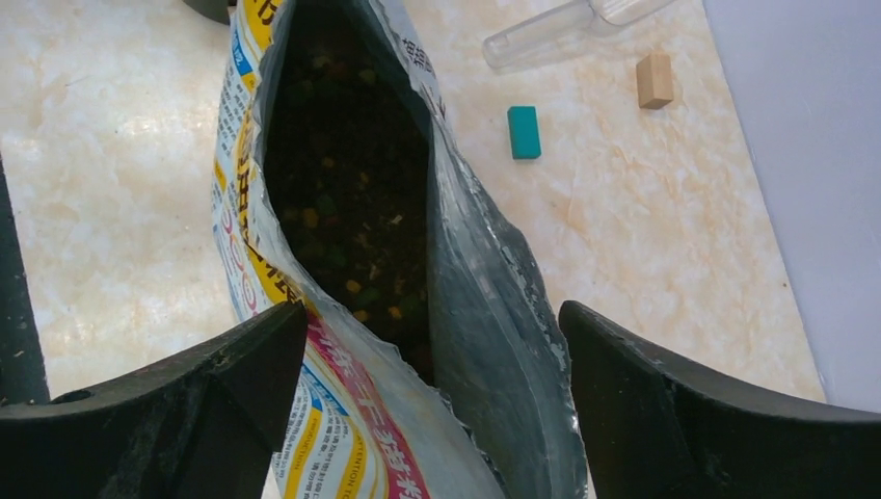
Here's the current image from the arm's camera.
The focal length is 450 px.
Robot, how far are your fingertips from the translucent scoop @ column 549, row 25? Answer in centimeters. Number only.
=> 42.9
